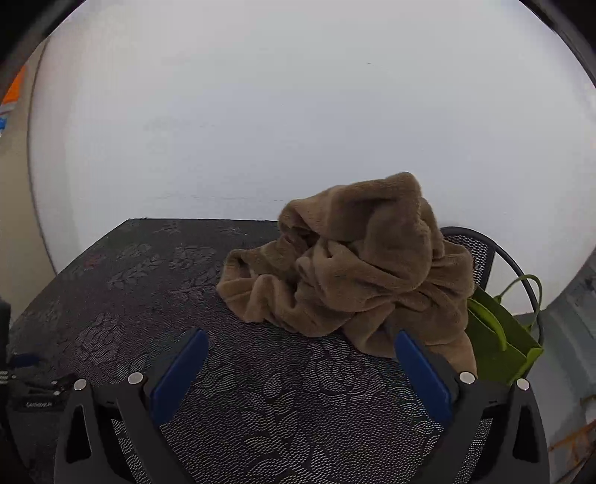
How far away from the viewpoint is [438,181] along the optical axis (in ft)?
1.875

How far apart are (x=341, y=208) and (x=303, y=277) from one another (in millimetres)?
98

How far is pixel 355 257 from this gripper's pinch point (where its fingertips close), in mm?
115

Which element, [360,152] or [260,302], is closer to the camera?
[260,302]

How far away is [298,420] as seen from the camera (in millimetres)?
178

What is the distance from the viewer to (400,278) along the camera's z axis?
0.206 meters

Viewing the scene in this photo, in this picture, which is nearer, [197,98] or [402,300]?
[402,300]

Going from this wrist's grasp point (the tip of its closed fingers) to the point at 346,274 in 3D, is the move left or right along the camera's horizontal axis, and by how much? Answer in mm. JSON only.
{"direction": "right", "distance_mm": 43}

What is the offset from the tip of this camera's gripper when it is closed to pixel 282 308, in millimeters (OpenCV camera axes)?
(-22, 20, 140)

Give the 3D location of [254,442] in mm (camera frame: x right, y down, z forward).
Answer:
(-40, 159, 153)

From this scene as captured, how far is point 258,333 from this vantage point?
27.4cm

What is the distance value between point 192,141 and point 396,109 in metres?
0.571

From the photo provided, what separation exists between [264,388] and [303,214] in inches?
8.39

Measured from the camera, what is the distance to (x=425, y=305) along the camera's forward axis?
0.826 feet

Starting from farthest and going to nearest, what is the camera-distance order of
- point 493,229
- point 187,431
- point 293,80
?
point 493,229
point 293,80
point 187,431

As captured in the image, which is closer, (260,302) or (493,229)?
(260,302)

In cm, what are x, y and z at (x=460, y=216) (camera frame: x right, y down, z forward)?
(52.3, -14.4, 61.5)

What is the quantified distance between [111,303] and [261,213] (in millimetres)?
463

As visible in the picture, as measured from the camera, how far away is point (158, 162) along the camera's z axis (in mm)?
564

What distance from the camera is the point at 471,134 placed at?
485 mm

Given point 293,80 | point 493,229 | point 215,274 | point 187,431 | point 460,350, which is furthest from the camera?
point 493,229

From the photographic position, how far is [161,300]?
0.991ft

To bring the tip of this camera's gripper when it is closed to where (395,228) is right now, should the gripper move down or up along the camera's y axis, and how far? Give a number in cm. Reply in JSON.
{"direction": "up", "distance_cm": 6.5}

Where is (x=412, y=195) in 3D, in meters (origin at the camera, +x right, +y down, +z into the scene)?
(0.088, -0.052, 0.163)

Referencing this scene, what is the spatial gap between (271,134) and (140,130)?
0.436 metres

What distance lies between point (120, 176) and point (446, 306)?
936mm

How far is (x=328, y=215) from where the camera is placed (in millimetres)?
248
